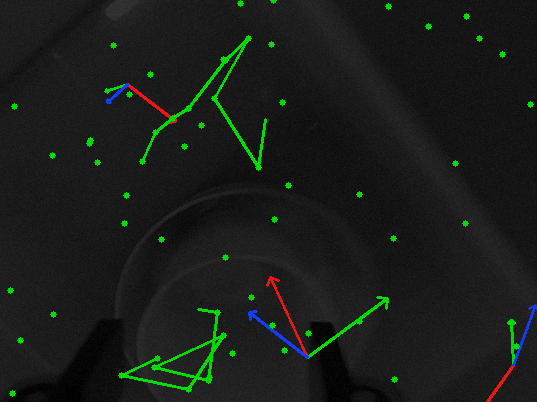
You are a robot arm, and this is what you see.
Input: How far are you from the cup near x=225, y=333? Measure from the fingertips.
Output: 9.8 centimetres.
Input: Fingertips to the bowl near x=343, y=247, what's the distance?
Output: 12.9 centimetres.
